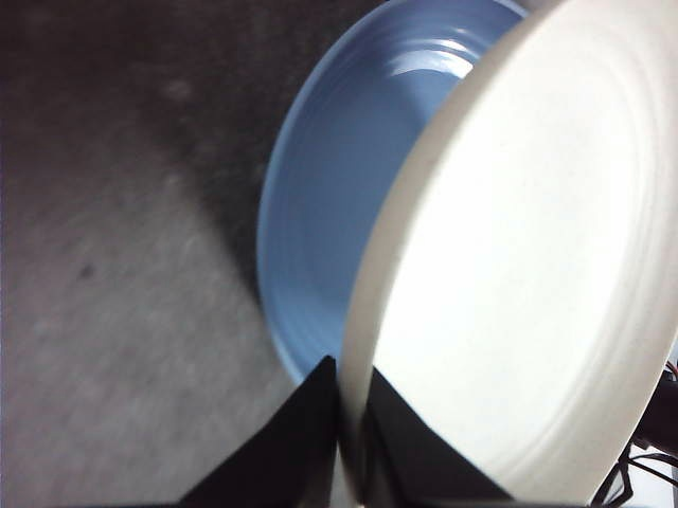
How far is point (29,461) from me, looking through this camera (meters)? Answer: 0.167 m.
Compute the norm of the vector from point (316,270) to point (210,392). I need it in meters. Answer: 0.067 m.
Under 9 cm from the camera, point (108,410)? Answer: No.
